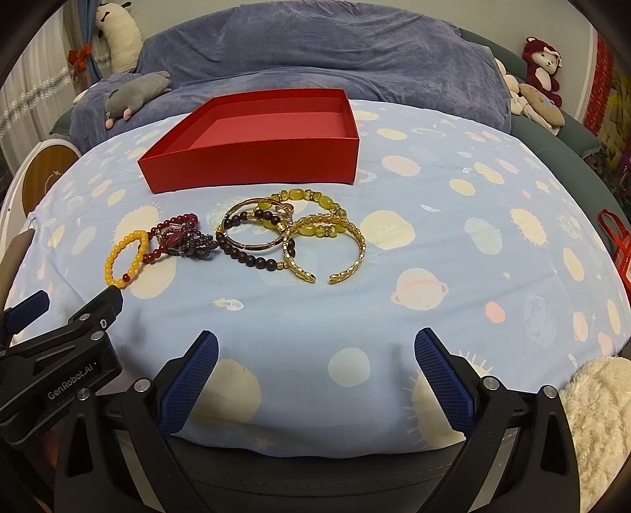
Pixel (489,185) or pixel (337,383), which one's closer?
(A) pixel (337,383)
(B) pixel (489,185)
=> A
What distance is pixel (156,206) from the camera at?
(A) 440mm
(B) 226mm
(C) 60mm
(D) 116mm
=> B
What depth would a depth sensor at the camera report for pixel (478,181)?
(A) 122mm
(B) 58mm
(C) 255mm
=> C
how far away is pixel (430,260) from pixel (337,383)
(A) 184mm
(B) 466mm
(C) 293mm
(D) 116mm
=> D
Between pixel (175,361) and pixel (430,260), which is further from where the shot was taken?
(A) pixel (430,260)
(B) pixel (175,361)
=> A
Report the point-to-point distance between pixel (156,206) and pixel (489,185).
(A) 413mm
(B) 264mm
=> A
